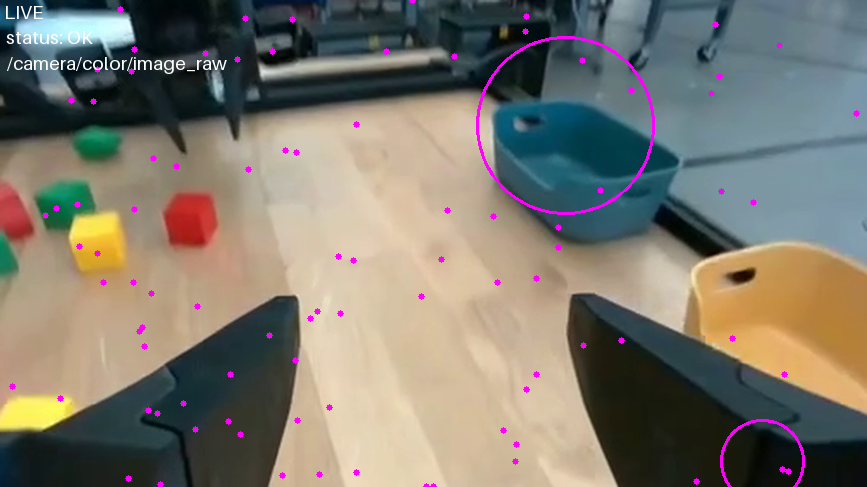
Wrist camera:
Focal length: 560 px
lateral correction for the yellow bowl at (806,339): 243 mm to the right.
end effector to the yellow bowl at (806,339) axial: 190 mm.
